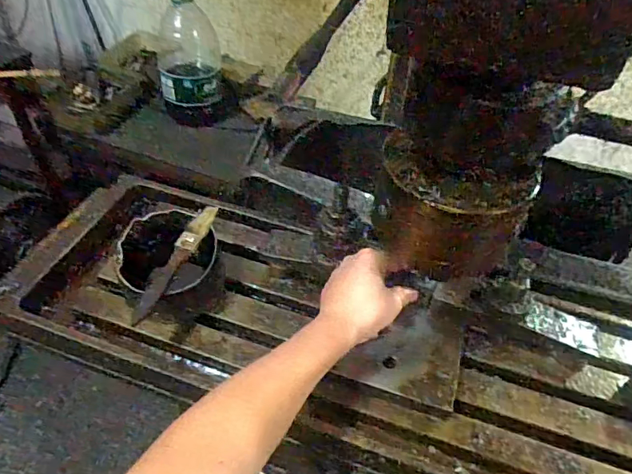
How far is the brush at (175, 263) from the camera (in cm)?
49.6
